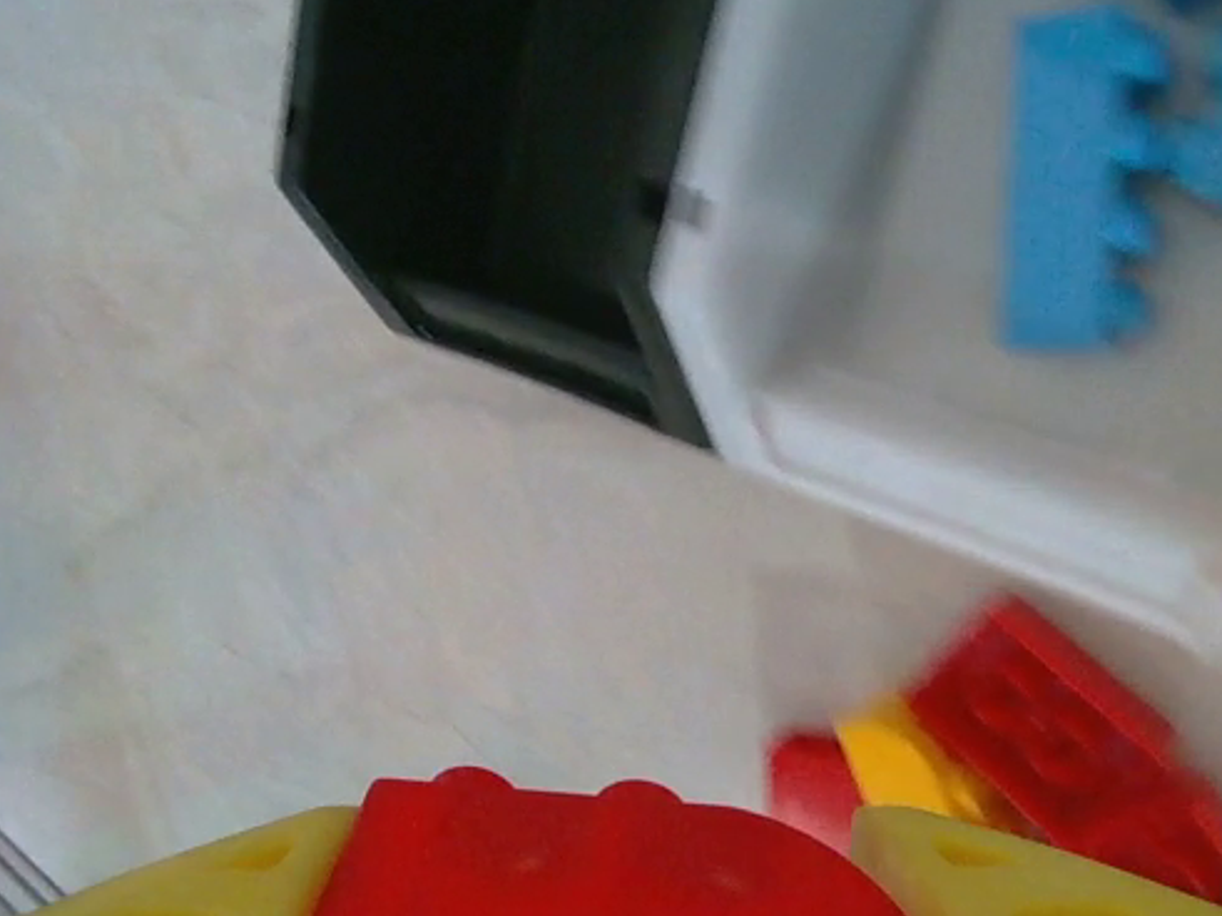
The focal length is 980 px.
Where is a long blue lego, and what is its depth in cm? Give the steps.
Position in the image: (1091, 63)
Edge pixels: (1073, 348), (1100, 8)
Size in pixels = √((1100 - 1073)² + (348 - 8)²) = 341 px
Physical size ≈ 6.3 cm
Depth = focal length · physical size / size in pixels = 980 · 6.3 / 341 = 18.1 cm
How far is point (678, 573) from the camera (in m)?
0.290
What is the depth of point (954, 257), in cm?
23.3
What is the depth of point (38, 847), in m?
0.572
